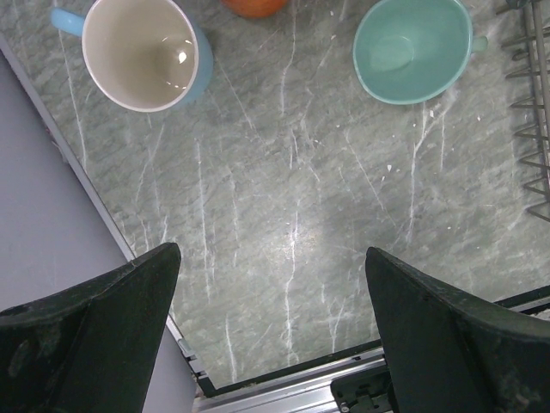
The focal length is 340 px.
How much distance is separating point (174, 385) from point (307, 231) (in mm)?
278

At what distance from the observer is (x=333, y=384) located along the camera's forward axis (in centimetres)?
45.2

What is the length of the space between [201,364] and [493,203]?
41.3 centimetres

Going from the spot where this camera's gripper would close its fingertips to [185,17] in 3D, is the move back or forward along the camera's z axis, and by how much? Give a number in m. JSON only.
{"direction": "forward", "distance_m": 0.078}

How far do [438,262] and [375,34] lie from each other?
0.260m

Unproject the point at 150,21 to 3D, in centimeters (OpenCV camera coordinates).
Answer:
(-10.5, -16.0, 28.4)

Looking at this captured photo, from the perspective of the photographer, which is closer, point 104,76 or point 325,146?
point 104,76

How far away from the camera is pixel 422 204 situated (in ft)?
1.223

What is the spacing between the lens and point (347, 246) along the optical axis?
39.1cm

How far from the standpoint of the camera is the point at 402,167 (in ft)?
1.182

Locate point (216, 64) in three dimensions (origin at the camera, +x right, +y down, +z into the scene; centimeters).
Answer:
(-5.8, -14.3, 33.3)

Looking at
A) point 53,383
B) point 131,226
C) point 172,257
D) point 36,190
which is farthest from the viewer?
point 131,226

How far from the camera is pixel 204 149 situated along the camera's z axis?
0.360 m

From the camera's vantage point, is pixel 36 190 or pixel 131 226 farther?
pixel 131 226

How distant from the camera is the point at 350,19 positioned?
317mm

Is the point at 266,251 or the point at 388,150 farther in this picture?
the point at 266,251

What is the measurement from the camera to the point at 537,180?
35.2cm

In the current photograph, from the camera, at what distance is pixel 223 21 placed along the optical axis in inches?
12.63

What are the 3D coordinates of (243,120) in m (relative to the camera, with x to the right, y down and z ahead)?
(-0.032, -0.092, 0.350)

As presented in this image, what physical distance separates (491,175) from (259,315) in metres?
0.312

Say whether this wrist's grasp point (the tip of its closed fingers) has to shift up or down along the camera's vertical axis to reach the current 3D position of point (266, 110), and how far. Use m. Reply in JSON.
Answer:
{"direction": "up", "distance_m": 0.120}

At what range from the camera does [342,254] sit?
39.5 centimetres

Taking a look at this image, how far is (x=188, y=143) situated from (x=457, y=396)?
332 mm

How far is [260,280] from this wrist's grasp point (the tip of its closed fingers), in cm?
26.9

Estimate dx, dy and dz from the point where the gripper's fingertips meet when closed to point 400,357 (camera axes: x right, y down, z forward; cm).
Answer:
(3.9, 2.9, -4.2)

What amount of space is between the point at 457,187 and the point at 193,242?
0.994ft

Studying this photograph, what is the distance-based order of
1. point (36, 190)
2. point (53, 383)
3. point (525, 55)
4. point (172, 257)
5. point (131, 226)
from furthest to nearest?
point (131, 226)
point (36, 190)
point (525, 55)
point (172, 257)
point (53, 383)
